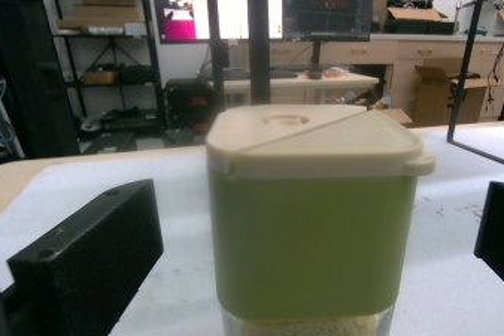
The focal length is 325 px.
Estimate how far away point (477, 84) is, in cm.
249.4
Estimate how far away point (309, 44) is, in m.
2.458
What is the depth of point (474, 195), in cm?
33.9
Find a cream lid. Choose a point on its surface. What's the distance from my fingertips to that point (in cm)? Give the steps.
Where the fingertips would meet: at (312, 201), depth ≈ 11.4 cm
Cream lid: at (309, 146), depth ≈ 8.1 cm
Forward = object depth − fingertip depth = 8.1 − 11.4 = -3.3 cm
Right of the fingertips ≈ -0.4 cm
Down from the fingertips ≈ -1.6 cm
Straight-line distance = √(forward² + right² + down²) = √((-3.3)² + (-0.4)² + (-1.6)²) = 3.7 cm
